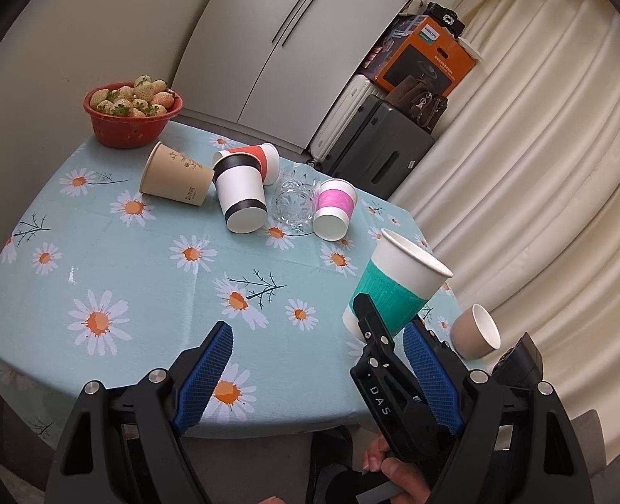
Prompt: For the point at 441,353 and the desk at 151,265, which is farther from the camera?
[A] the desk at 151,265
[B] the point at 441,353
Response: A

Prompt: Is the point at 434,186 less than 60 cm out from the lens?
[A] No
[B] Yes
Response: A

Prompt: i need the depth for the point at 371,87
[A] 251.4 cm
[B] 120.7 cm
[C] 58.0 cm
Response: B

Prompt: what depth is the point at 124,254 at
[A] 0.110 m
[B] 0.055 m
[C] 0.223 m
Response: C

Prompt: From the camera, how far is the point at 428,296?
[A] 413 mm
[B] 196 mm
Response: B

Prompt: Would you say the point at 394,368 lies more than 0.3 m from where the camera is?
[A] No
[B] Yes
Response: A

